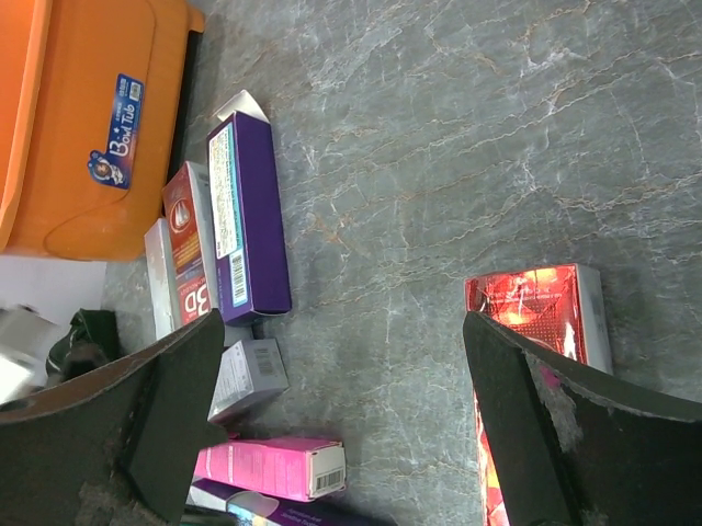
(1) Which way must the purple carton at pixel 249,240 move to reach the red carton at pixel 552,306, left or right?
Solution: right
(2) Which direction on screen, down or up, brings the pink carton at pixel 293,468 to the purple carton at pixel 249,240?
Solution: up
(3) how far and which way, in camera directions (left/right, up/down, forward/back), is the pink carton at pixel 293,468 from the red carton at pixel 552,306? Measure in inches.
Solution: 5.0 to the left; 4.7 down; 3.9 forward
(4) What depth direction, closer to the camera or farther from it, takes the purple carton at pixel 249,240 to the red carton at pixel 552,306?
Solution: closer
